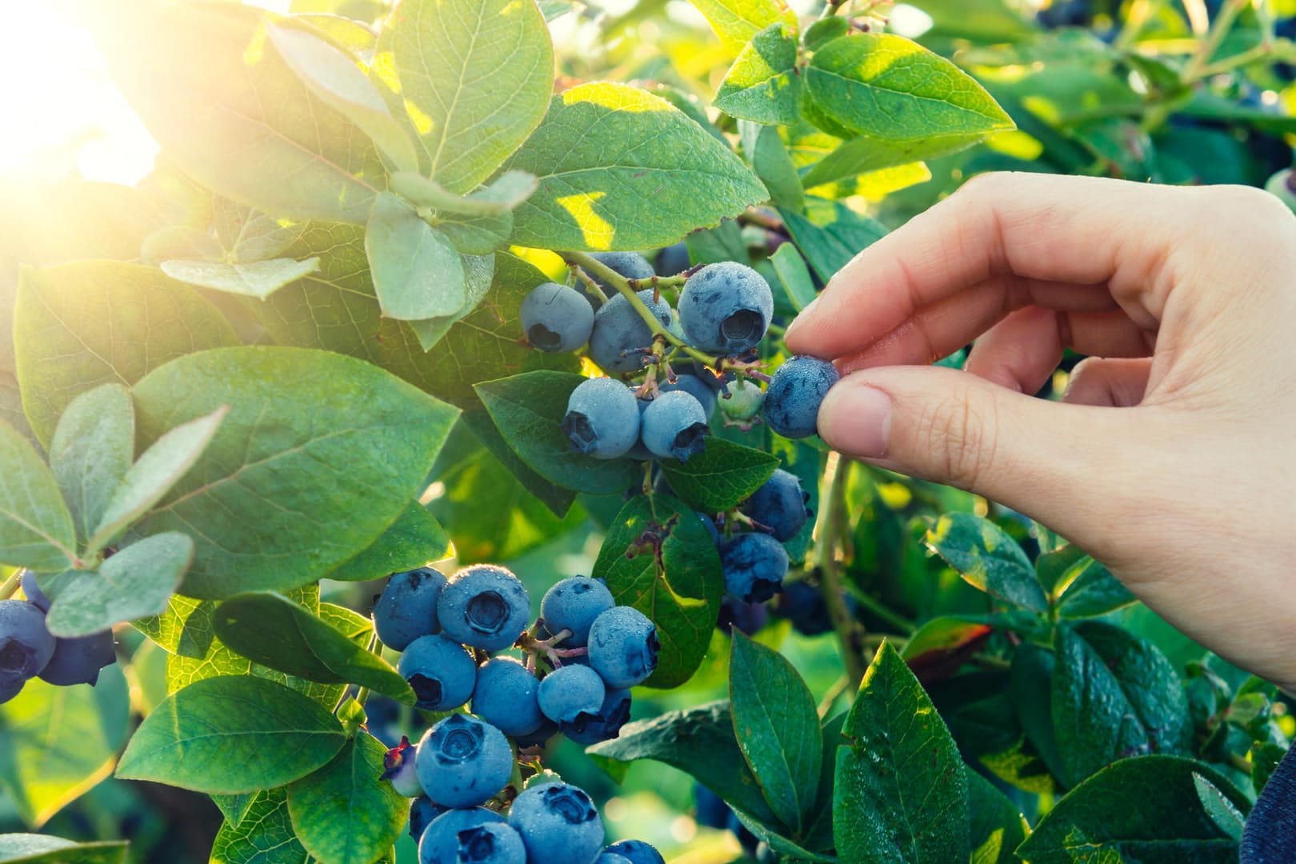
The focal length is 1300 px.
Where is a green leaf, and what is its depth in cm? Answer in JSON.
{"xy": [280, 441], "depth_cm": 21.4}
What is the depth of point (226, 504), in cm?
21.5
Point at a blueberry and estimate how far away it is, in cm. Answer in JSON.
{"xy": [463, 761], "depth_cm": 22.8}
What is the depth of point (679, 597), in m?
0.278
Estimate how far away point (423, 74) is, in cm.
23.0
